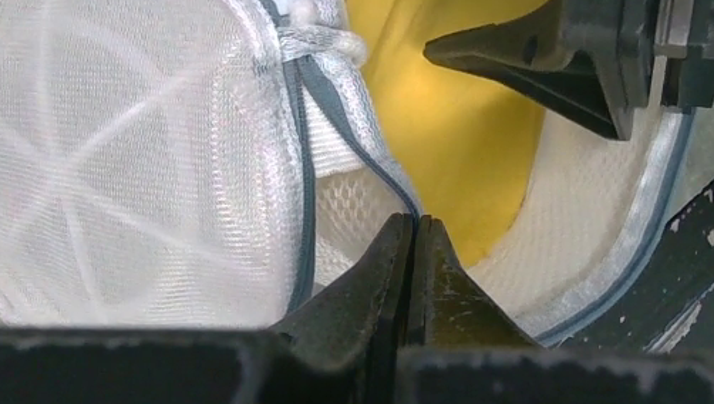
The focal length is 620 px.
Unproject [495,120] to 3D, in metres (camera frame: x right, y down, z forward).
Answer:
(0.056, -0.033, 0.240)

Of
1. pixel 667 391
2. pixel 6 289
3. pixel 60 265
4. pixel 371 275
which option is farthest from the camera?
pixel 6 289

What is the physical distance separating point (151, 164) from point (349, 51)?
5.8 centimetres

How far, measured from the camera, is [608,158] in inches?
8.65

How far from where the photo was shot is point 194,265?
170 millimetres

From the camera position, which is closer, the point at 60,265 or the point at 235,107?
the point at 235,107

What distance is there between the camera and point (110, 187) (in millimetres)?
173

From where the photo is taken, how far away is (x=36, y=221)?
7.53 inches

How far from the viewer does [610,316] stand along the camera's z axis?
0.381m

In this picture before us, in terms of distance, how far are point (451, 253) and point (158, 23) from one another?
9.1cm

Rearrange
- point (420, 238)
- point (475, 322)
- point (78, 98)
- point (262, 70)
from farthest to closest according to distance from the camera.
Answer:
point (78, 98) > point (262, 70) > point (420, 238) > point (475, 322)

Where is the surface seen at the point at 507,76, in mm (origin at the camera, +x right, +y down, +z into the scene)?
(53, -44, 208)

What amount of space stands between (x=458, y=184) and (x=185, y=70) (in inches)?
4.78

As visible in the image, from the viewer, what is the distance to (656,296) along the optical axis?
39.5 centimetres

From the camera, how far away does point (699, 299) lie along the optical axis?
1.342ft

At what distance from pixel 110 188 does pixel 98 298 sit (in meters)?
0.036

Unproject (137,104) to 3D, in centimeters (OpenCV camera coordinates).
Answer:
(-5.4, -2.5, 16.1)

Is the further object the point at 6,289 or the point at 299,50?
the point at 6,289

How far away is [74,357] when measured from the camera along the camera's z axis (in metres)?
0.036

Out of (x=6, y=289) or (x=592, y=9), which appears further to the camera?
(x=6, y=289)

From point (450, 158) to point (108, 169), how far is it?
0.120 m

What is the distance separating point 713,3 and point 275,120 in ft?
0.331

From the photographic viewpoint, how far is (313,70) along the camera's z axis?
15.1 centimetres
